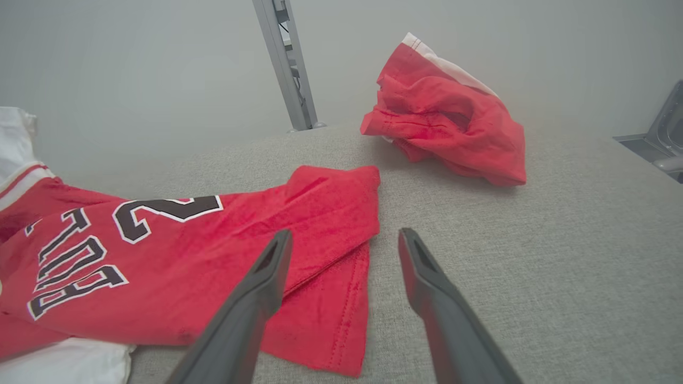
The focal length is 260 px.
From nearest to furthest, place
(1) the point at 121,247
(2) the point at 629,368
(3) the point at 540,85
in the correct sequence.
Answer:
(2) the point at 629,368, (1) the point at 121,247, (3) the point at 540,85

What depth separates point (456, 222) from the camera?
20.0 centimetres

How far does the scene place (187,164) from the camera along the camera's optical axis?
0.359m

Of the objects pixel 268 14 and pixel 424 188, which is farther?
pixel 268 14

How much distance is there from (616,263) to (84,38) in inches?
34.64

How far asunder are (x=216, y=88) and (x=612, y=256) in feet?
2.313

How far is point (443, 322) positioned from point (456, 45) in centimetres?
65.7

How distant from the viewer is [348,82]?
62.4 cm

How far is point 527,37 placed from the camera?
21.90 inches

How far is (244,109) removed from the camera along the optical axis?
0.648m

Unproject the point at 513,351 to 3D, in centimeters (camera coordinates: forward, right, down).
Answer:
(13.5, 9.0, 8.4)

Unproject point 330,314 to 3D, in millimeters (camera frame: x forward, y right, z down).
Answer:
(151, -6, 71)

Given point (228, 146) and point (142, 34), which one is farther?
point (142, 34)

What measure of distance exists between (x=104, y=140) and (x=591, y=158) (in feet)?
3.186

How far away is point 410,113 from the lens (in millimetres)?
232

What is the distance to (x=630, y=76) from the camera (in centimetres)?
60.9

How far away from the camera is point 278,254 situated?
8.7 cm

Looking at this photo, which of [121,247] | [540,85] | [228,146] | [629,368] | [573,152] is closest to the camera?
[629,368]

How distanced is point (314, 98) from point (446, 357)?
0.650m

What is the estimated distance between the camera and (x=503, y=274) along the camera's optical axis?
0.540 ft

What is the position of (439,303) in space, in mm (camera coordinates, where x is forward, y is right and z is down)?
(70, 26, 30)

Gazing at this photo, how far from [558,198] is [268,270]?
0.231m
